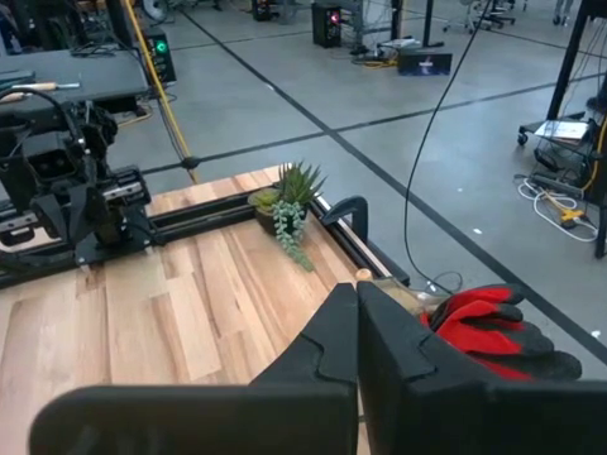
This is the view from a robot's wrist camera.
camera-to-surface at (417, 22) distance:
526 centimeters
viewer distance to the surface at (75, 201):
49 centimeters
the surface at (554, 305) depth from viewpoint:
169 centimeters
